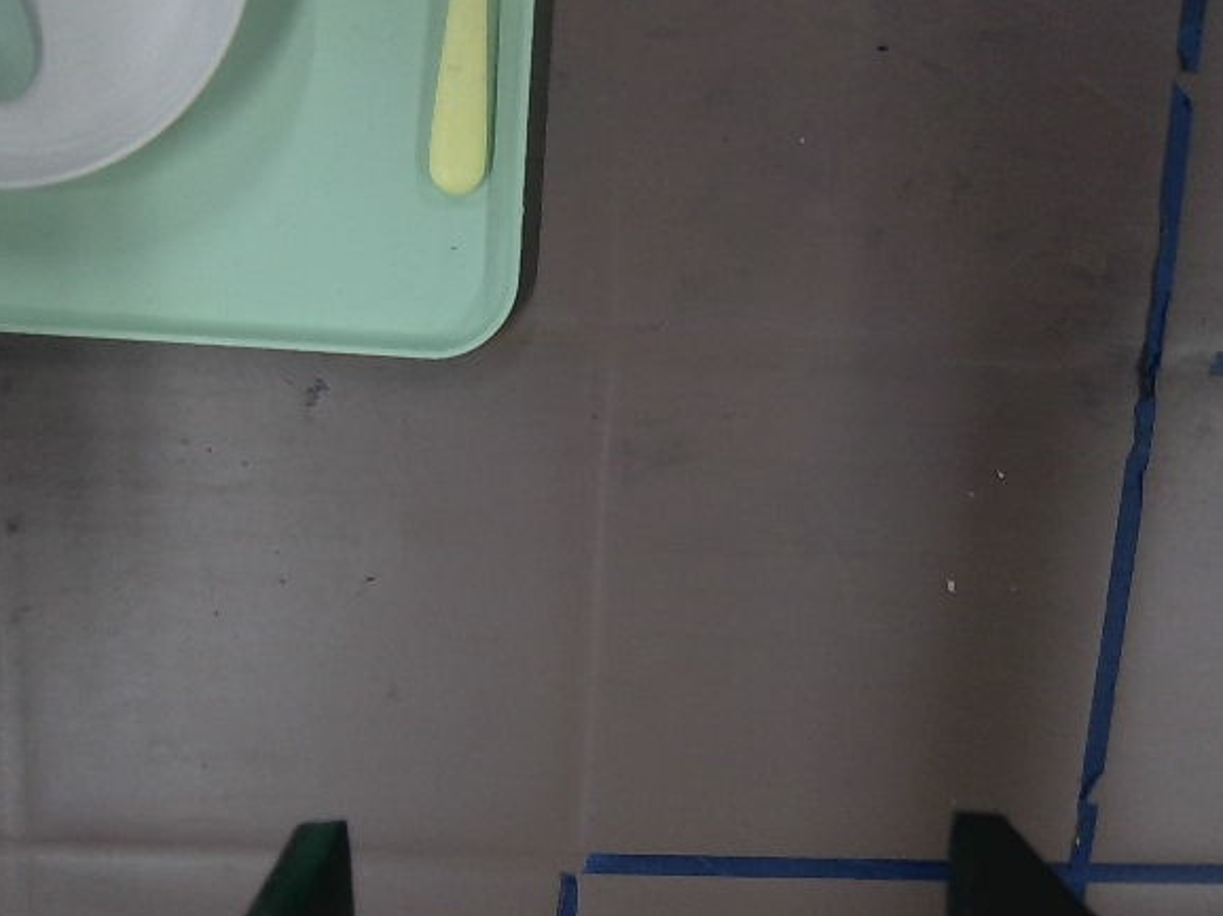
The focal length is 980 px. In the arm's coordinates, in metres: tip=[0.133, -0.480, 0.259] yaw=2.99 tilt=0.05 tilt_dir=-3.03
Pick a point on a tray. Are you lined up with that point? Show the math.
Tray: at (282, 223)
Where the gripper would land: (575, 570)
Gap right in the picture ≈ -0.113 m
Gap up in the picture ≈ 0.146 m
Picture right, in the arm's axes = (cos(yaw), sin(yaw)) = (cos(2.99), sin(2.99)) = (-0.989, 0.151)
Picture up, in the arm's axes = (-sin(yaw), cos(yaw)) = (-0.151, -0.989)
Move = gap right · picture right + gap up · picture up = -0.113 · (-0.989, 0.151) + 0.146 · (-0.151, -0.989) = (0.090, -0.161) m
New position = tip + move = (0.133, -0.480) + (0.090, -0.161) = (0.223, -0.641) m
Length of the move = √(0.090² + (-0.161)²) = 0.184 m
Lined up (within 0.02 m)? 0.184 ≥ 0.02, so no
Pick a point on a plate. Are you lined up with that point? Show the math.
Plate: at (132, 47)
Where the gripper would land: (575, 570)
Gap right in the picture ≈ -0.165 m
Gap up in the picture ≈ 0.212 m
Picture right, in the arm's axes = (cos(yaw), sin(yaw)) = (cos(2.99), sin(2.99)) = (-0.989, 0.151)
Picture up, in the arm's axes = (-sin(yaw), cos(yaw)) = (-0.151, -0.989)
Move = gap right · picture right + gap up · picture up = -0.165 · (-0.989, 0.151) + 0.212 · (-0.151, -0.989) = (0.131, -0.235) m
New position = tip + move = (0.133, -0.480) + (0.131, -0.235) = (0.264, -0.715) m
Length of the move = √(0.131² + (-0.235)²) = 0.269 m
Lined up (within 0.02 m)? 0.269 ≥ 0.02, so no
